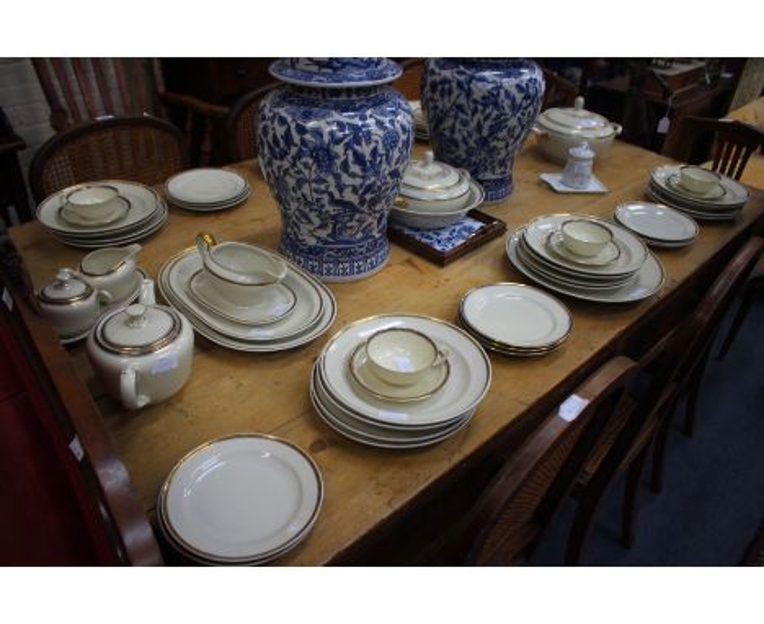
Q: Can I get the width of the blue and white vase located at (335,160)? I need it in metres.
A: My estimate is 0.269 metres.
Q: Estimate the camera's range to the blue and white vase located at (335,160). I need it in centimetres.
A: I'd say 150.0 centimetres.
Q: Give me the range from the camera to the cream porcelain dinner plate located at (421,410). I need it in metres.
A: It's about 1.324 metres away.
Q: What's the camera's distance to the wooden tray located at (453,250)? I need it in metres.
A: It's about 1.745 metres away.
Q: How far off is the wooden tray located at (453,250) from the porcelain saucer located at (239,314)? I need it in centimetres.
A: That's roughly 49.6 centimetres.
